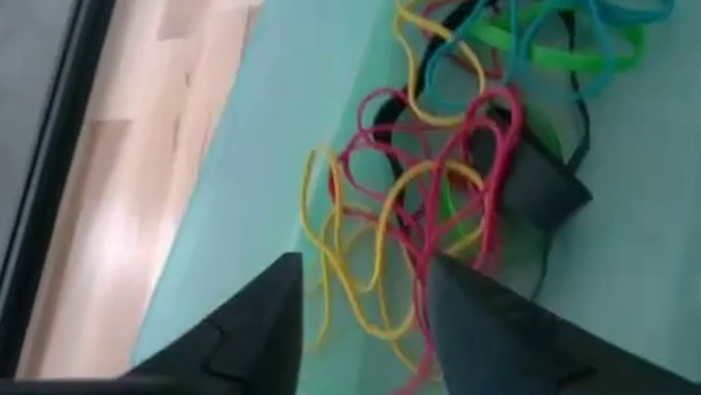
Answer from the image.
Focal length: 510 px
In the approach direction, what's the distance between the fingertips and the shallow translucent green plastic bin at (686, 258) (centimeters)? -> 5.7 cm
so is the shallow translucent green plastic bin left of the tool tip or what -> no
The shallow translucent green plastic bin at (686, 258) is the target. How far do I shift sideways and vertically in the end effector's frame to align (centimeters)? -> right: 11.3 cm, down: 2.6 cm
